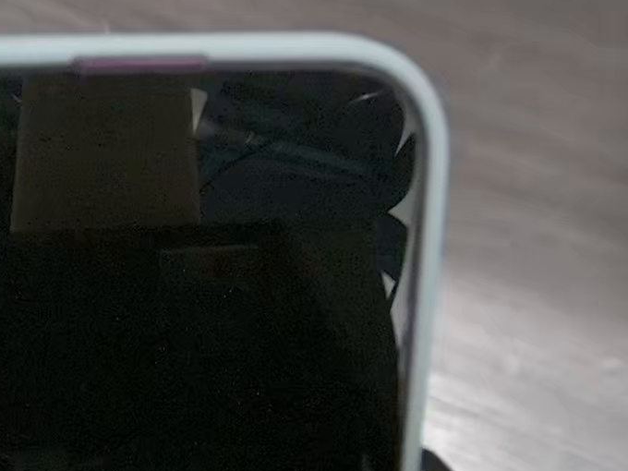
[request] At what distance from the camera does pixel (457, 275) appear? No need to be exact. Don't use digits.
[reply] One hundred fifty-four millimetres
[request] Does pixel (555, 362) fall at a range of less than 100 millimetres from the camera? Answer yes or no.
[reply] No
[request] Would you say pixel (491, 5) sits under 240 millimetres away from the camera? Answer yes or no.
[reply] Yes
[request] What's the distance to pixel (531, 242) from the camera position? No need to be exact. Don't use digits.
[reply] One hundred fifty-two millimetres
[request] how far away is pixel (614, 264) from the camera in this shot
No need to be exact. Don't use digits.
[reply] One hundred fifty-four millimetres
